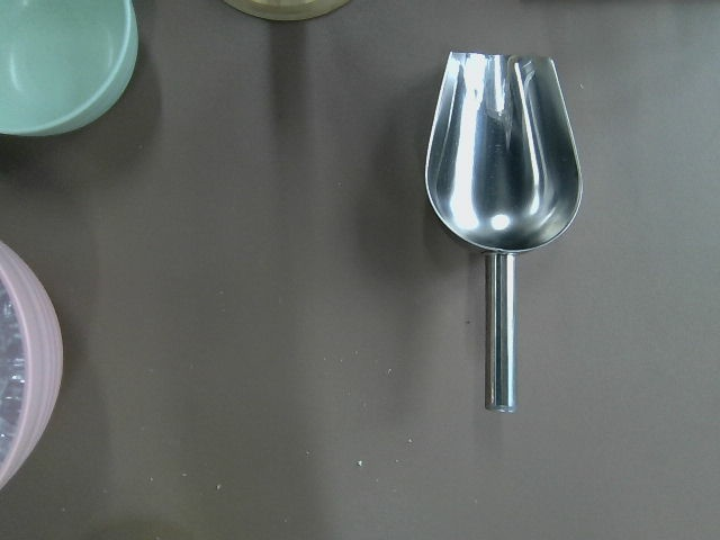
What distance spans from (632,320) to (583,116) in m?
0.146

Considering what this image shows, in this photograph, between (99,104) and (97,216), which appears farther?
(97,216)

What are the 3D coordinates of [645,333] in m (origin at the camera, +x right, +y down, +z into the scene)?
(0.196, 0.045, 0.358)

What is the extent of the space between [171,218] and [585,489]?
1.111 ft

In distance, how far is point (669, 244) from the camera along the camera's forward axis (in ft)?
1.184

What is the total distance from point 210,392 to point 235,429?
30mm

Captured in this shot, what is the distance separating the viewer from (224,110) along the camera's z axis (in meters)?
0.361

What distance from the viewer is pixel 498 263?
0.316 m

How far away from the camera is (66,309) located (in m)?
0.354

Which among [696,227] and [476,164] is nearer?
[476,164]

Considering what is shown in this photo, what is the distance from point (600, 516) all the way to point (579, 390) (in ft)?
0.283

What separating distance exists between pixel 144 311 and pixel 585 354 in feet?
0.996

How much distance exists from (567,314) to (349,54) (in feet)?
0.773

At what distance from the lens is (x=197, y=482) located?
352mm

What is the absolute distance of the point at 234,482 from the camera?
0.352m

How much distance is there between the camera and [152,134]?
36.0 centimetres

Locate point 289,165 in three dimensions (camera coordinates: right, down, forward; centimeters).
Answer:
(-5.0, -7.1, 36.0)

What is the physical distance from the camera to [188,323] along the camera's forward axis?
0.356 metres

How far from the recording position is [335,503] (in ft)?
1.155

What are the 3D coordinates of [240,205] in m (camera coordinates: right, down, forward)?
(-0.084, -0.043, 0.359)
